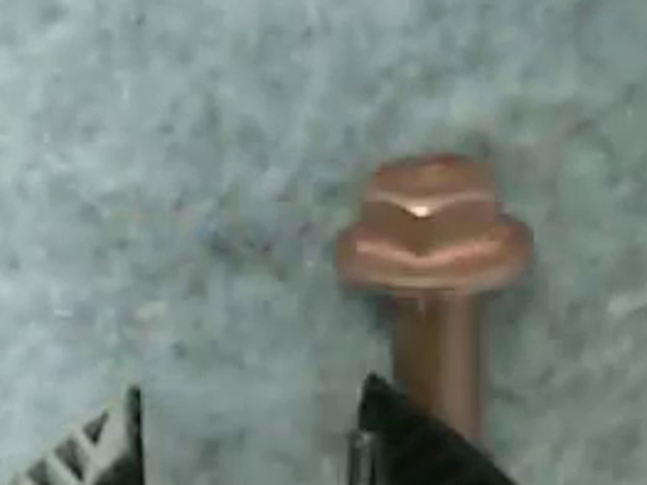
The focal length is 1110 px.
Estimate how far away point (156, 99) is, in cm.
12.6
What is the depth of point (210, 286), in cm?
13.4
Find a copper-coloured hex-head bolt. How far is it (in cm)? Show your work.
Position in the image: (431, 240)
Opposite edges: (396, 380), (462, 158)
Span in pixels = sqrt((462 - 396)**2 + (380 - 158)**2) = 232 px
Physical span ~ 2.8 cm
Distance from the camera = focal length * physical span / span in pixels = 1110 * 2.8 / 232 = 13.4 cm
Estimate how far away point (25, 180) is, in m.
0.13
